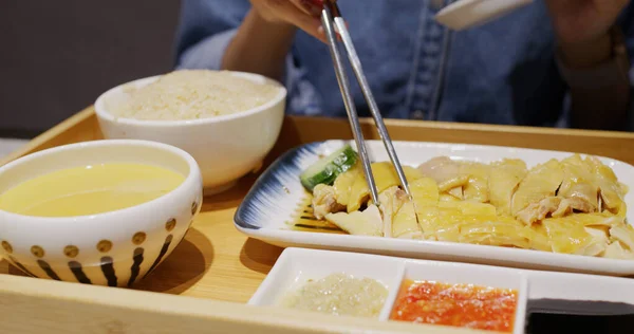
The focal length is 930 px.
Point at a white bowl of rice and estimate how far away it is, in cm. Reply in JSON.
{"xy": [201, 118], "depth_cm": 56.0}
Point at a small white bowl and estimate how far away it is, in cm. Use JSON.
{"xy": [205, 135], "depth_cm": 55.6}
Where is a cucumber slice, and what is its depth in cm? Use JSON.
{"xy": [329, 168], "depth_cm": 59.3}
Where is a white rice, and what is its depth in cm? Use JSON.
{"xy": [192, 95], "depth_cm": 58.3}
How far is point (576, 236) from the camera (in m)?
0.503
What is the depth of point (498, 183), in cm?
55.6
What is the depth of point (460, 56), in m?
0.778
